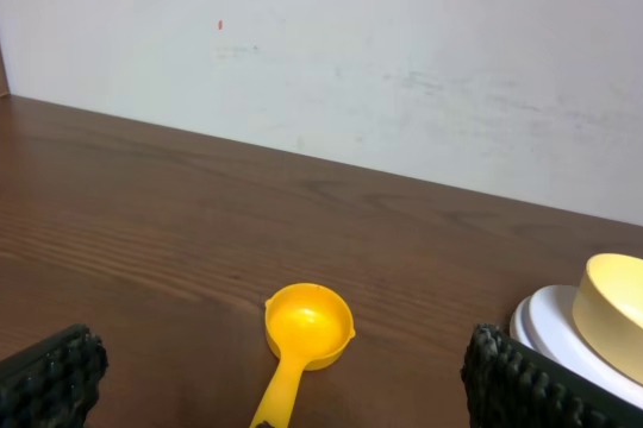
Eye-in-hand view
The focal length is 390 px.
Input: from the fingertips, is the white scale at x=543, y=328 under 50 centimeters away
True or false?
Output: true
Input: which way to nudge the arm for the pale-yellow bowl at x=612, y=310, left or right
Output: right
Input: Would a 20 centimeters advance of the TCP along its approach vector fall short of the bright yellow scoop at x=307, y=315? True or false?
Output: false
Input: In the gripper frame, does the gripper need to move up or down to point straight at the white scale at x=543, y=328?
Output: For pointing at the white scale at x=543, y=328, the required vertical shift in the gripper frame is down.
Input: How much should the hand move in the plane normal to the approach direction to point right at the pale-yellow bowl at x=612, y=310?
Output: The in-plane displacement from the gripper axis to the pale-yellow bowl at x=612, y=310 amounts to 22.5 centimeters right and 10.5 centimeters down.
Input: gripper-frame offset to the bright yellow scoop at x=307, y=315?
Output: Move 1.6 centimeters right, 13.7 centimeters down and 17.2 centimeters forward.
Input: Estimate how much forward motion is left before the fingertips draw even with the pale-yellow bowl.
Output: 13.9 centimeters forward.
